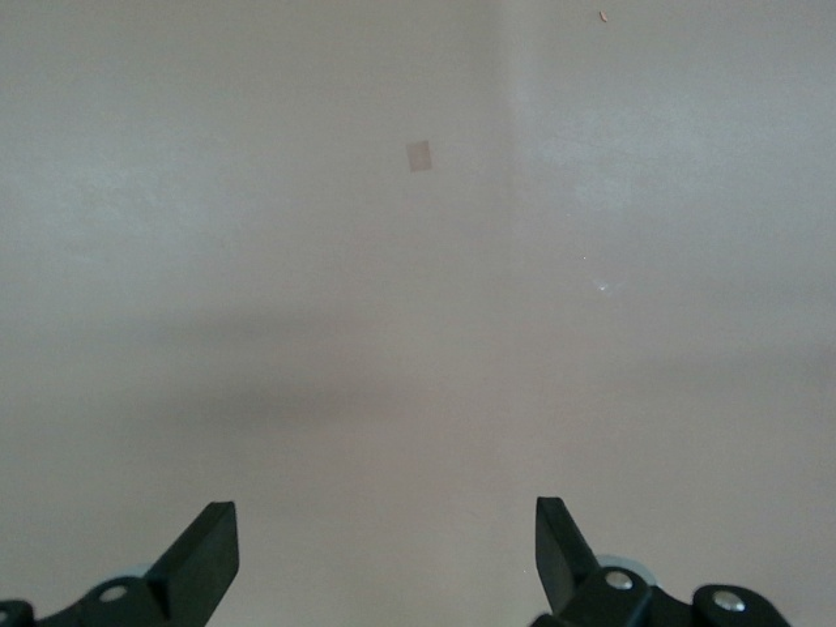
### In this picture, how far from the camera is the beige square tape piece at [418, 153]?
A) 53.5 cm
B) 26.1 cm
A

